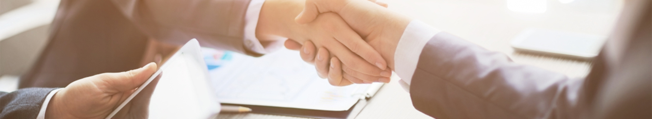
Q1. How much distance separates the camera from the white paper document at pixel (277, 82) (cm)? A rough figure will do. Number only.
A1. 68

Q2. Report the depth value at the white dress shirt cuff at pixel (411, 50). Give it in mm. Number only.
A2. 556

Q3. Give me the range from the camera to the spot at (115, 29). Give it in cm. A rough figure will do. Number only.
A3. 77

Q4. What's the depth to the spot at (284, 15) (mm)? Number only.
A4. 705

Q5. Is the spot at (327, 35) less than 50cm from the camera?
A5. No.

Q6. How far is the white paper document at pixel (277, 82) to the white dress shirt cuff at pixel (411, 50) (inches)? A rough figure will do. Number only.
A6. 8

